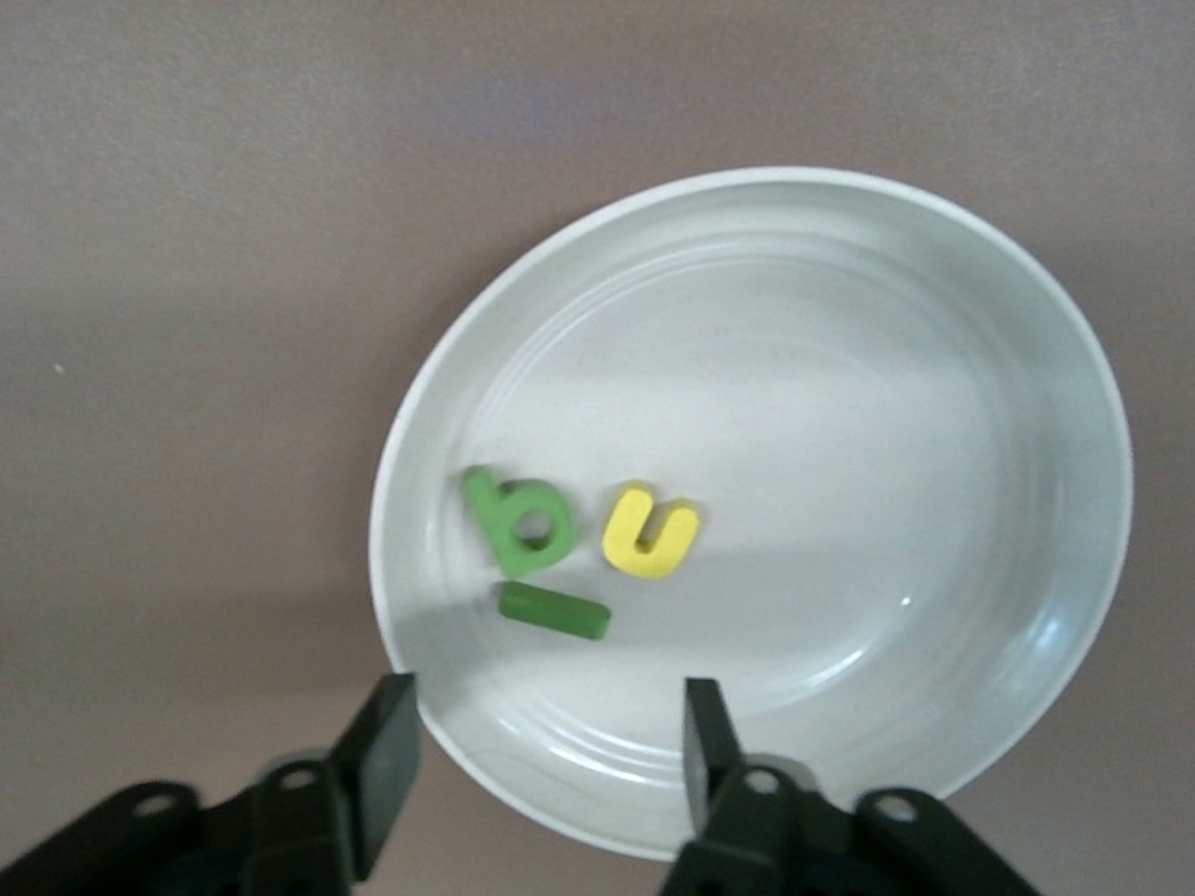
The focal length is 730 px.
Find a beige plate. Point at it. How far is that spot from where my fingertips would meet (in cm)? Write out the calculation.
Where the fingertips would meet: at (554, 713), depth ≈ 16.4 cm
Beige plate: at (932, 280), depth ≈ 17.8 cm
Ahead = object depth − fingertip depth = 17.8 − 16.4 = 1.4 cm
Right of the fingertips ≈ 9.3 cm
Down from the fingertips ≈ -10.2 cm
Distance = √(ahead² + right² + down²) = √(1.4² + 9.3² + (-10.2)²) = 13.9 cm
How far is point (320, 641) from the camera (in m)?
0.217
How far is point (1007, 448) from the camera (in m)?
0.198
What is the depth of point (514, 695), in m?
0.216
